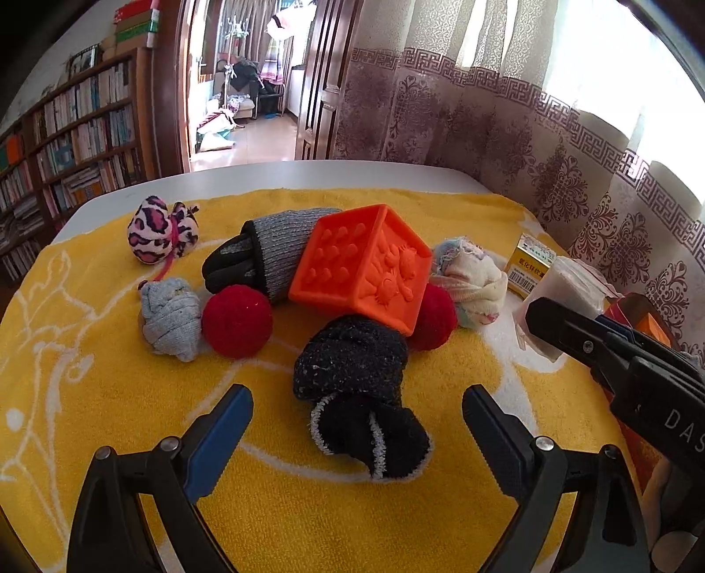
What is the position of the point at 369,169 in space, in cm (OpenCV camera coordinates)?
(2.1, -23.4, 40.6)

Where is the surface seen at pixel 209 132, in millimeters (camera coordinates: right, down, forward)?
(-1606, -1942, 2146)

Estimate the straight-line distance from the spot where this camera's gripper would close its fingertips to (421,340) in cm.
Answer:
5.0

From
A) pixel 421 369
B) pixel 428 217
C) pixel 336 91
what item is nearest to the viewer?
pixel 421 369

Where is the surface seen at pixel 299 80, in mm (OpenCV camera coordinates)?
(-841, -3348, 2815)

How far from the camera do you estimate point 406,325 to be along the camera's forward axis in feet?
0.468

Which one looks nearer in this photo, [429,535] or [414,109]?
[429,535]

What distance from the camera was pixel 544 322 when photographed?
103mm

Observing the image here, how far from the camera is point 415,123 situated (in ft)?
1.498

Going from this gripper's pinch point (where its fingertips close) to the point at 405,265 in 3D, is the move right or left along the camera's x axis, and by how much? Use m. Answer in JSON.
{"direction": "right", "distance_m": 0.026}

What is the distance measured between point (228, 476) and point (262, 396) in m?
0.048

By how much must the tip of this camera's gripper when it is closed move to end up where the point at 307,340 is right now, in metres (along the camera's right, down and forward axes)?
(-0.030, -0.016, 0.034)

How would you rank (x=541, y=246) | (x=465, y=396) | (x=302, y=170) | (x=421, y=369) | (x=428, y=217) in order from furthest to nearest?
(x=302, y=170) → (x=428, y=217) → (x=541, y=246) → (x=421, y=369) → (x=465, y=396)

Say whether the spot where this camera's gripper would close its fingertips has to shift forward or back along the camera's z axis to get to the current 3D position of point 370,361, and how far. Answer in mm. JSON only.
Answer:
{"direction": "back", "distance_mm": 22}

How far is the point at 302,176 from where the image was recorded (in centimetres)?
34.5

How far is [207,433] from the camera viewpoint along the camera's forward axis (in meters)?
0.072

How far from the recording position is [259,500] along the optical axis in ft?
0.322

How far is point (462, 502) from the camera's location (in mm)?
108

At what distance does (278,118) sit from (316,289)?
15.178 feet

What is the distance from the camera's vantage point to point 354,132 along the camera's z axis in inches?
27.89

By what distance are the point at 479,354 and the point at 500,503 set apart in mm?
104

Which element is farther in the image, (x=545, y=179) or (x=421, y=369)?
(x=545, y=179)

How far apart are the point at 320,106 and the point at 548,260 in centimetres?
126.8

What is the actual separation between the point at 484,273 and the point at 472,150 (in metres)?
0.448

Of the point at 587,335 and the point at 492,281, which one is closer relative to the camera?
the point at 587,335

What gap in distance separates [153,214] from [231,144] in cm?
302.1

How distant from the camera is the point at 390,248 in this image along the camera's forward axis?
0.131 metres
